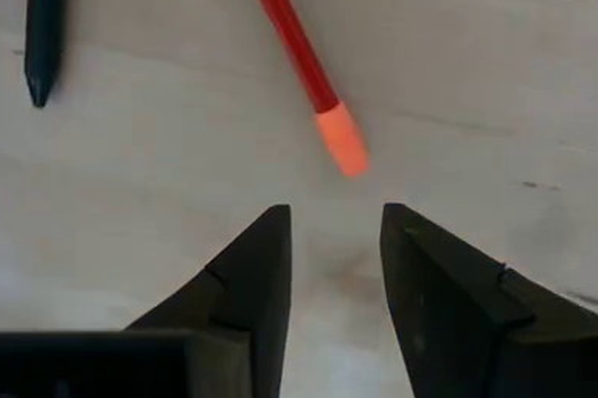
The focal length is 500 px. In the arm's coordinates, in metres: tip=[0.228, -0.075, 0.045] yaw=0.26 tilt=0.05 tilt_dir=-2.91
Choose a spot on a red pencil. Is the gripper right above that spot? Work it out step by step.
Red pencil: pixel (337, 128)
Going straight down, the gripper lands at: (325, 144)
Gap right in the image ≈ 0.004 m
Gap up in the image ≈ 0.006 m
Image right, in the arm's axes = (cos(yaw), sin(yaw)) = (cos(0.26), sin(0.26)) = (0.966, 0.257)
Image up, in the arm's axes = (-sin(yaw), cos(yaw)) = (-0.257, 0.966)
Move = gap right · image right + gap up · image up = 0.004 · (0.966, 0.257) + 0.006 · (-0.257, 0.966) = (0.002, 0.007) m
New position = tip + move = (0.228, -0.075) + (0.002, 0.007) = (0.230, -0.068) m
Length of the move = √(0.002² + 0.007²) = 0.007 m
Lined up (within 0.02 m)? 0.007 < 0.02, so yes
